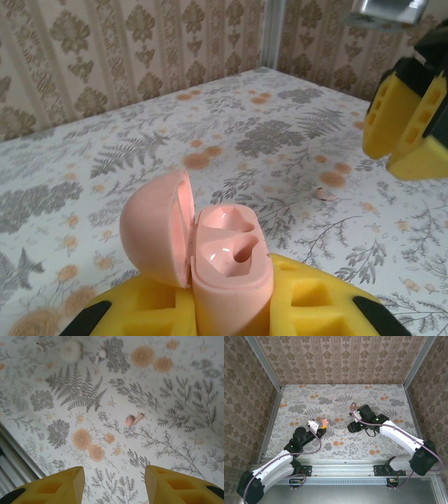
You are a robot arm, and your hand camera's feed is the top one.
<question>Next: overall length of the lid near (158, 227). I need it in cm. Just the number.</question>
<answer>2.8</answer>
<question>Hey, how wide's the lid near (158, 227), in cm? Just the number.</question>
<answer>2.0</answer>
